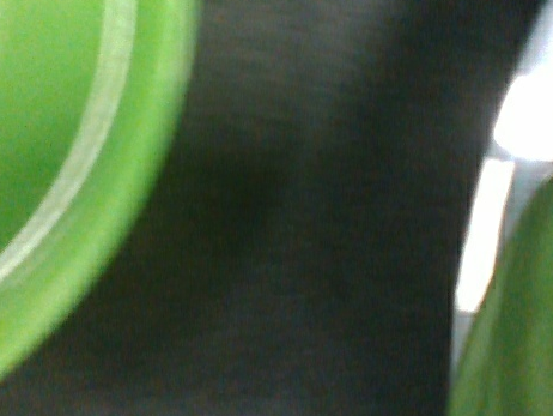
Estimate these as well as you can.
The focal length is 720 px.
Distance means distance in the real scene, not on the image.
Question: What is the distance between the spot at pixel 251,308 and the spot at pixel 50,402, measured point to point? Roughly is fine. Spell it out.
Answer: Four centimetres

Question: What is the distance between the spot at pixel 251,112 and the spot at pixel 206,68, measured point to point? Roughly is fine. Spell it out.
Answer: One centimetre

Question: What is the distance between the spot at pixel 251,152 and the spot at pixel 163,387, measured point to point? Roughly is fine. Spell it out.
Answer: Five centimetres

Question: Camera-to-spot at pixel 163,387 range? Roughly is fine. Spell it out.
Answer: Fourteen centimetres

